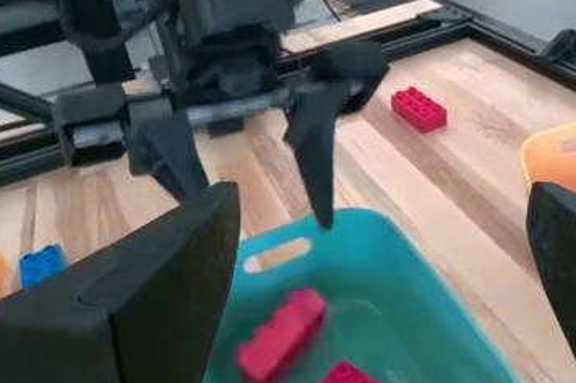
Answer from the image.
(1) To keep a tool well away from the blue block located at <42, 262>, on which side of the red block located at <266, 356> should it wait, right or left in the image?
(1) left
(2) right
Solution: 2
(2) If things can only be pushed rightward in the camera's view, which of the red block located at <266, 356> or the blue block located at <42, 262> should be pushed to widen the gap between them?
(1) the red block
(2) the blue block
Solution: 1
